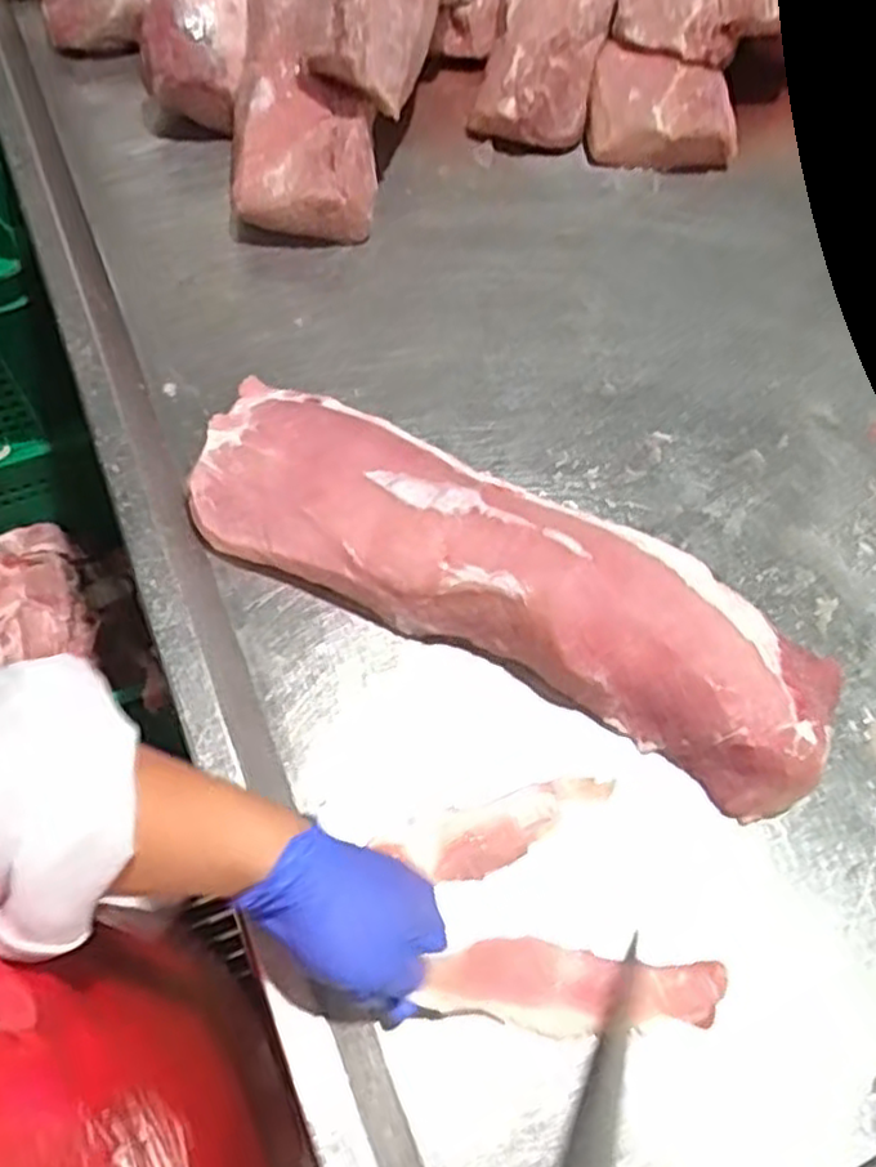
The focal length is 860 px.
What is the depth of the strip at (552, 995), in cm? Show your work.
Endpoints: (424, 973), (716, 1011)
Actual size: about 16.8 cm
Apparent size = sqrt((716 - 424)^2 + (1011 - 973)^2) = 294 px
Distance from the camera = focal length * actual size / apparent size = 860 * 16.8 / 294 = 49.1 cm
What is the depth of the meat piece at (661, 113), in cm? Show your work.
Endpoints: (586, 119), (736, 119)
Actual size: about 14.8 cm
Apparent size = 736 - 586 = 150 px
Distance from the camera = focal length * actual size / apparent size = 860 * 14.8 / 150 = 84.9 cm
